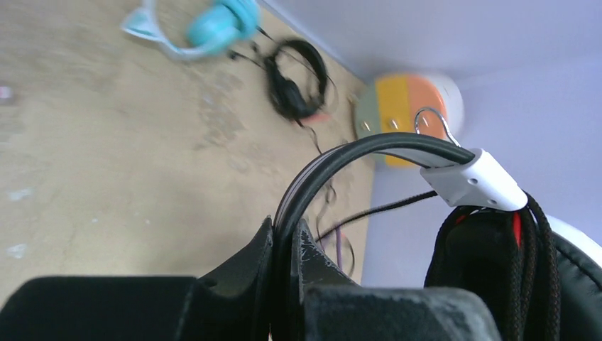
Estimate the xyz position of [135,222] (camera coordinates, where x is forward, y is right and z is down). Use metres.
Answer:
(0.469, -0.264, 0.076)

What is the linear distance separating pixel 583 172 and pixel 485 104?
0.272 metres

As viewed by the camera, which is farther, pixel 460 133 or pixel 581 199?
pixel 460 133

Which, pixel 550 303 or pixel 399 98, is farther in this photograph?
pixel 399 98

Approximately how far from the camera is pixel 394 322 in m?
0.032

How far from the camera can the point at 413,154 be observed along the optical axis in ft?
0.498

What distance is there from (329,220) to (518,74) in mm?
615

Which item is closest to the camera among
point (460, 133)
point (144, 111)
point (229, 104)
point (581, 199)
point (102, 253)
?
point (102, 253)

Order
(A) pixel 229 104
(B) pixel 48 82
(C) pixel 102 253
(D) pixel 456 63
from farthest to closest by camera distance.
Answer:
(D) pixel 456 63 → (A) pixel 229 104 → (C) pixel 102 253 → (B) pixel 48 82

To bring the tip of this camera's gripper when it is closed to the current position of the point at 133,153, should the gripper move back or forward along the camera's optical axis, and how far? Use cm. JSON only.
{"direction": "forward", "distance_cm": 32.0}

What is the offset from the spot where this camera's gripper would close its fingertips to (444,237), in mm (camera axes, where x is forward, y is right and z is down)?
(33, 91, 13)

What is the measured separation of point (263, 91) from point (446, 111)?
0.412 m

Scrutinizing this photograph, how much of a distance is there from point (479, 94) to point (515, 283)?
0.836m

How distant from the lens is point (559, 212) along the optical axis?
0.652 metres

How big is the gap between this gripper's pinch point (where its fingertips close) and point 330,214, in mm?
662

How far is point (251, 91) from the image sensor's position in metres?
0.624

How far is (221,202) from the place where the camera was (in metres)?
0.576

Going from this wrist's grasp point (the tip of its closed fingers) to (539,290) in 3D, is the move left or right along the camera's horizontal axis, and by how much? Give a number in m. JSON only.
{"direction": "right", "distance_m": 0.113}

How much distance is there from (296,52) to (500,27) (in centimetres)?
44.2

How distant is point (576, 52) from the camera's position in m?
0.680

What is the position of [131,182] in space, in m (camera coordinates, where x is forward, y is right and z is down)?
(0.466, -0.268, 0.014)

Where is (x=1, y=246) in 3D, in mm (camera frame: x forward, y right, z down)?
(366, -367, 88)

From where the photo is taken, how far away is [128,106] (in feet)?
1.519

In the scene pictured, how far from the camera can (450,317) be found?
0.113 ft

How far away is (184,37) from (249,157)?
24.4cm

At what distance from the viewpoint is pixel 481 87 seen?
2.731 ft
